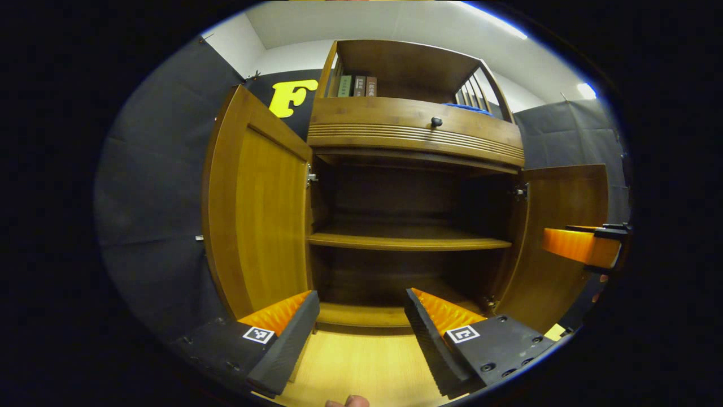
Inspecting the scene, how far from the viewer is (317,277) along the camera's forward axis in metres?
0.489

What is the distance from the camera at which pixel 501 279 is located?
366mm

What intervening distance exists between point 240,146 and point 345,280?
0.739 m

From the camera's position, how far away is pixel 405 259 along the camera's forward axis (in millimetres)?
763

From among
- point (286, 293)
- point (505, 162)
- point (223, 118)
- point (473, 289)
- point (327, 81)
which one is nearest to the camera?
point (223, 118)

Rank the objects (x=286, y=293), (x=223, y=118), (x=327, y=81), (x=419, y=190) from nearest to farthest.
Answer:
(x=223, y=118)
(x=286, y=293)
(x=327, y=81)
(x=419, y=190)

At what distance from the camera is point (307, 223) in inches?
15.26

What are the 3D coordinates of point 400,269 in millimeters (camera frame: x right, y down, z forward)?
(183, 323, 764)

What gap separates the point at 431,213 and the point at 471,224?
0.596ft

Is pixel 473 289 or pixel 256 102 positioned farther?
pixel 473 289

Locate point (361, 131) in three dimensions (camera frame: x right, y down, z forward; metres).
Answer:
(0.001, -0.184, 0.362)

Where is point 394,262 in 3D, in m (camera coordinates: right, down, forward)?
(0.152, 0.280, 0.765)

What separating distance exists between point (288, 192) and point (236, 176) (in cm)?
14.7

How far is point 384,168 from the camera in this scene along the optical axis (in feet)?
2.394

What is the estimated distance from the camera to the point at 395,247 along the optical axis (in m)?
0.381

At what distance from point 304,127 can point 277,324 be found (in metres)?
0.914

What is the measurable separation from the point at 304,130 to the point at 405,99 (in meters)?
0.596

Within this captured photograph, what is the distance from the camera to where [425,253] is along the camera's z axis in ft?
2.490

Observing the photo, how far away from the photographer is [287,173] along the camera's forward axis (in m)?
0.259

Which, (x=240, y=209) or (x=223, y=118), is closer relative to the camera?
(x=223, y=118)

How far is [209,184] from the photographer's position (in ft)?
0.307

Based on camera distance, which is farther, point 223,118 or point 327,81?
point 327,81

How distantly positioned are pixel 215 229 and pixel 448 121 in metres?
0.471
